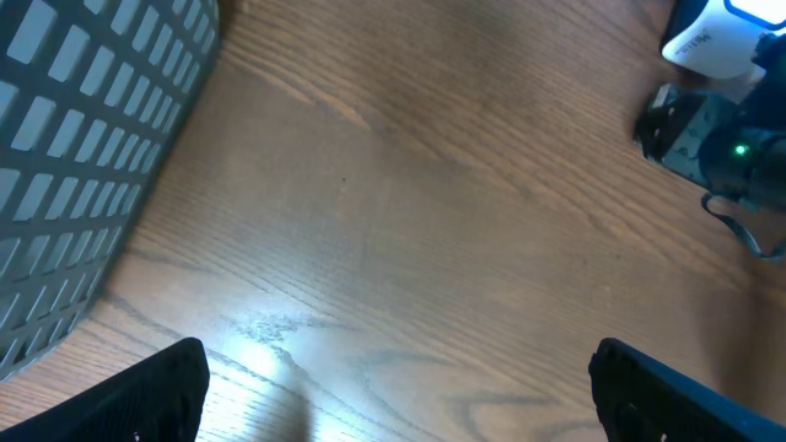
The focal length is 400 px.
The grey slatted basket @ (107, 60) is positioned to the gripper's left.
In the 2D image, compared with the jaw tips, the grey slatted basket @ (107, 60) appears higher.
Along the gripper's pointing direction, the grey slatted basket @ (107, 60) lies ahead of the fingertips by 160 millimeters.
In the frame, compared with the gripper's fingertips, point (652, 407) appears lower.
